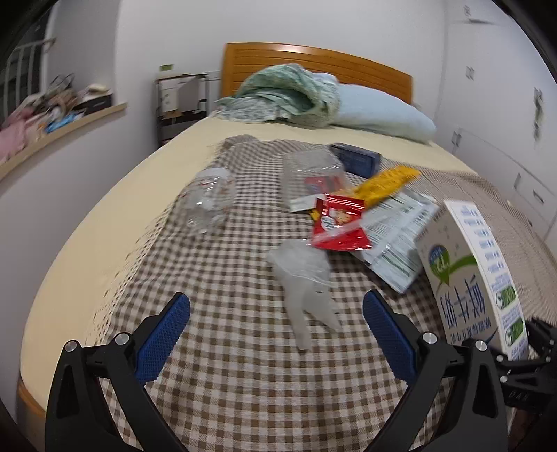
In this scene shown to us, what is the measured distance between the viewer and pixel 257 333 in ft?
0.567

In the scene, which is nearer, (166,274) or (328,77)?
(166,274)

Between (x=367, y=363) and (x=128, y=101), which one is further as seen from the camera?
(x=128, y=101)

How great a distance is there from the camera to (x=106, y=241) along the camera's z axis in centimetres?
24.5

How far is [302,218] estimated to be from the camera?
313 mm

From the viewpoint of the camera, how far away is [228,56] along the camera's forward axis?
1.212 meters

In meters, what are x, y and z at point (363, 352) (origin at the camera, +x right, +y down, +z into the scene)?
(0.077, 0.105, 0.160)

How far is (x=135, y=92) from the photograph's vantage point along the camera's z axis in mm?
954

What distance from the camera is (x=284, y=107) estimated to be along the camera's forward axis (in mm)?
858

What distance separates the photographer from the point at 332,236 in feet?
0.782

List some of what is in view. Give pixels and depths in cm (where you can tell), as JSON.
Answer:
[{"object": "clear plastic tub", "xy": [313, 174]}, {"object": "green blanket", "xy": [285, 94], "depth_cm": 83.7}, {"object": "dark blue box", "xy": [355, 158], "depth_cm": 46.1}, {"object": "cluttered shelf", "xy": [52, 111]}, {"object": "clear plastic bottle", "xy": [209, 195]}, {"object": "wooden headboard", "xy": [313, 66], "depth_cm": 130.8}]

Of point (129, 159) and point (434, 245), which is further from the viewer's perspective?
point (129, 159)

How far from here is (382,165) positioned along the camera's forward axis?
1.927ft

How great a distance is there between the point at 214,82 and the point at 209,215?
1650 millimetres

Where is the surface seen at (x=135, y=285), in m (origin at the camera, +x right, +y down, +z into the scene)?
(-0.156, 0.056, 0.194)

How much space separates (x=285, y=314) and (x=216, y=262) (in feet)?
0.321

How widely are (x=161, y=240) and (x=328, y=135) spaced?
81.3cm

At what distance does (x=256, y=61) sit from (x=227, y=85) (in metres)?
0.302
